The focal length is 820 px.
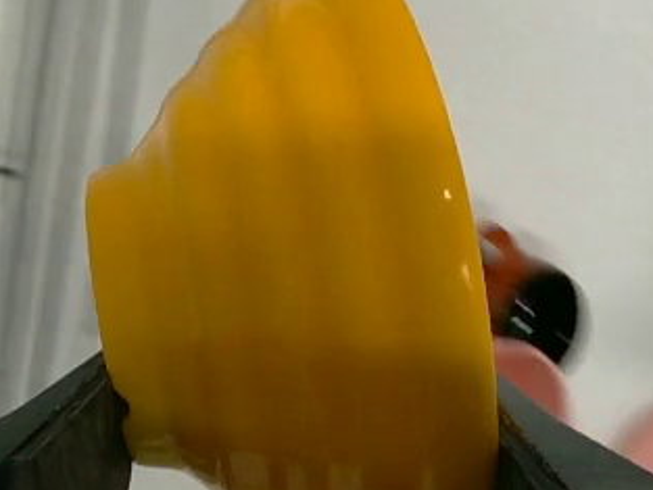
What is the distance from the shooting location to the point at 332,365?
4.27 inches

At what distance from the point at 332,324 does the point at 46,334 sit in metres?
0.347

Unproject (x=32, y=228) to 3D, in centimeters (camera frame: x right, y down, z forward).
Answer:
(-14.8, -0.8, 41.1)

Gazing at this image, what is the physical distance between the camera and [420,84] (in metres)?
0.107

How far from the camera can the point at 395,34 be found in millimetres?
111

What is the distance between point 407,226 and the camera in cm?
10.4

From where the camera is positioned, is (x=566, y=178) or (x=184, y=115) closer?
(x=184, y=115)

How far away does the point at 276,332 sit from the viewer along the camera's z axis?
0.365 ft

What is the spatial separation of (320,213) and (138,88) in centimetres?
34.2

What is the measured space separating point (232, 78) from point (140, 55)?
326 millimetres

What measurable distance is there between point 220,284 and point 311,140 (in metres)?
0.024

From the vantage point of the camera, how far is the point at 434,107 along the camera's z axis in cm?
10.7

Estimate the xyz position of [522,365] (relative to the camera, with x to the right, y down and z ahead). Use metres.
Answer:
(0.098, 0.061, 0.406)

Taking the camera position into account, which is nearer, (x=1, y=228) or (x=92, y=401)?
(x=92, y=401)

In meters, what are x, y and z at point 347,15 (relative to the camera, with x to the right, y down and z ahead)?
(0.003, -0.032, 0.114)

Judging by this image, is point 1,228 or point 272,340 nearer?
point 272,340

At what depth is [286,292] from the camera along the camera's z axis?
0.360ft

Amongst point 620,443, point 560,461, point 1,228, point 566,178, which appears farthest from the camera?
point 620,443

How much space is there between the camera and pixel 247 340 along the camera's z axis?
0.374 ft

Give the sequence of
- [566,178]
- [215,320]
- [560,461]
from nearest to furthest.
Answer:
[560,461], [215,320], [566,178]

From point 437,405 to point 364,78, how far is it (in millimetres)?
44

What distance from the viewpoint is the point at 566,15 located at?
541 mm
